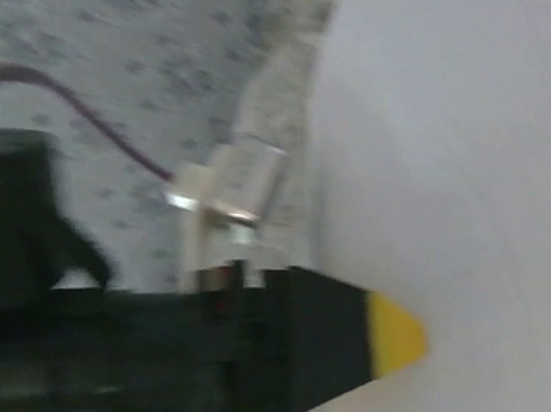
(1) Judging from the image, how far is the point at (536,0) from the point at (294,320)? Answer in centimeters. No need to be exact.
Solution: 18
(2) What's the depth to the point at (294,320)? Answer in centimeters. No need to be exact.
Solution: 24
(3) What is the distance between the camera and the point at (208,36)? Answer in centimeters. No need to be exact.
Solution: 54
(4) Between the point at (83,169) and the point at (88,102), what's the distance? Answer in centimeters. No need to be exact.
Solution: 6
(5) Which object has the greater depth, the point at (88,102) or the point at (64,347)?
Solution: point at (88,102)
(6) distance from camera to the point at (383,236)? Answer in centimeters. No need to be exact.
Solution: 35
